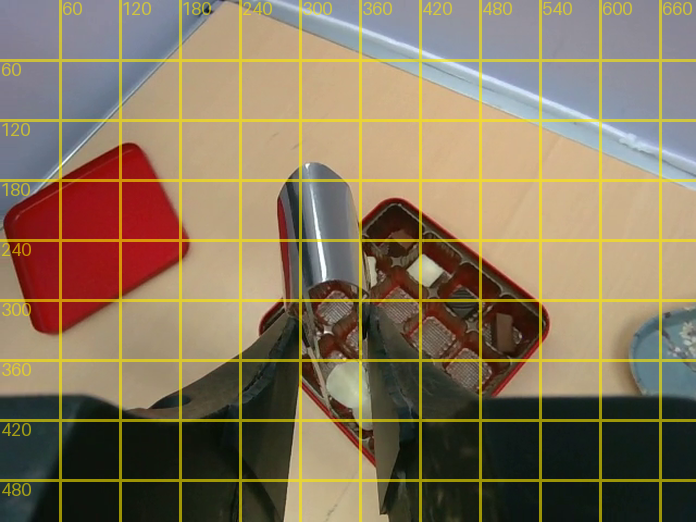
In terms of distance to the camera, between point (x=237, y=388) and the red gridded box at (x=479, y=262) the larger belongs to the red gridded box at (x=479, y=262).
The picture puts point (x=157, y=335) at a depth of 0.43 metres.
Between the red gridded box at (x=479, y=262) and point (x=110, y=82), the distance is 0.56 metres.
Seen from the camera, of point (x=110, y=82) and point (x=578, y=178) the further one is point (x=110, y=82).
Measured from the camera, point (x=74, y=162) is 0.53 metres away.
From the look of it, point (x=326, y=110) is 0.52 metres from the camera.
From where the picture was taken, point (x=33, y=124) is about 0.54 metres away.
